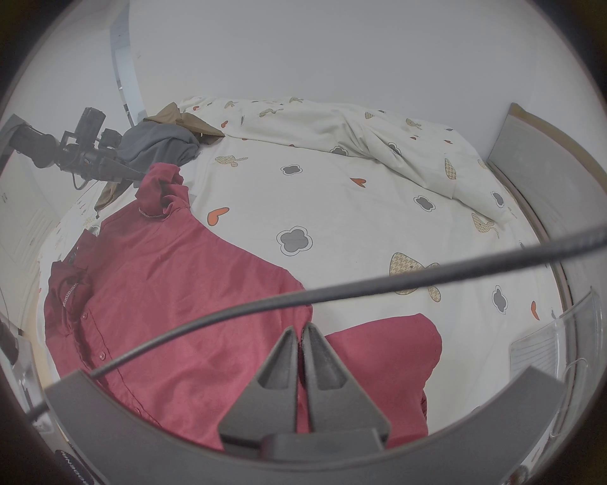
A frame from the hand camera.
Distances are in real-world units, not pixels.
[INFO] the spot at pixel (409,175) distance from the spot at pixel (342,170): 6 inches
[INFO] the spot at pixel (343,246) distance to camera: 8 inches
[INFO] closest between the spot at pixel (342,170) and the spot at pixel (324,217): The spot at pixel (324,217)
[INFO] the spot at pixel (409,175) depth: 12 inches
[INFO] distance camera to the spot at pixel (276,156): 15 inches
